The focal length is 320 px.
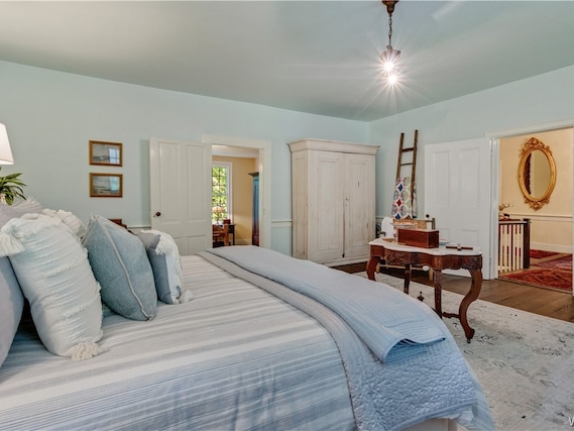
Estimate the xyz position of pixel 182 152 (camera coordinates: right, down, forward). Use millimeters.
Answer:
(-1368, -818, 4257)

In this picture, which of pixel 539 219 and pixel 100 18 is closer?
pixel 100 18

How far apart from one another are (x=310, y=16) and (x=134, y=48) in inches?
68.7

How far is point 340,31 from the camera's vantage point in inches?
109

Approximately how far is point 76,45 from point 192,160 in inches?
66.4

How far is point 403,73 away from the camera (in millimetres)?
3674

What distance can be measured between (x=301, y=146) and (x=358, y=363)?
430cm

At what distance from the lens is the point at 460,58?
327 cm

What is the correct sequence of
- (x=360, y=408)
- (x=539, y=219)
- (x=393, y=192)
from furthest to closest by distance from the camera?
(x=539, y=219)
(x=393, y=192)
(x=360, y=408)

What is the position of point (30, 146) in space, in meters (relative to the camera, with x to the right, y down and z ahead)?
(-2.80, -0.75, 3.60)

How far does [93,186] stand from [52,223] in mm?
3279

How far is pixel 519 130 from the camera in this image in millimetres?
3981

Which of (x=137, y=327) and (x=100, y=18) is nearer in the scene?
(x=137, y=327)

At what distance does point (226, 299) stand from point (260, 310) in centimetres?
22

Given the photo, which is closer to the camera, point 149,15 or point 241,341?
point 241,341

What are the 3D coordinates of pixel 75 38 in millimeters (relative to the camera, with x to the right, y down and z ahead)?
(-1892, -1579, 2935)

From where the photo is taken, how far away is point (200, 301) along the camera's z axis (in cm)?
141

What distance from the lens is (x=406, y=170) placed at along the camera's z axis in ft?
17.8

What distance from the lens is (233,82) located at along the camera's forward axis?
157 inches

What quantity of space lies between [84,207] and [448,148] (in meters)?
4.88

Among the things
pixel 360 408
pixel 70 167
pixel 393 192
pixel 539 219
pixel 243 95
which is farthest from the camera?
pixel 539 219

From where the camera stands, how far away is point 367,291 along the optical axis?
54.0 inches

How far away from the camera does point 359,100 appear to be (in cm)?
472
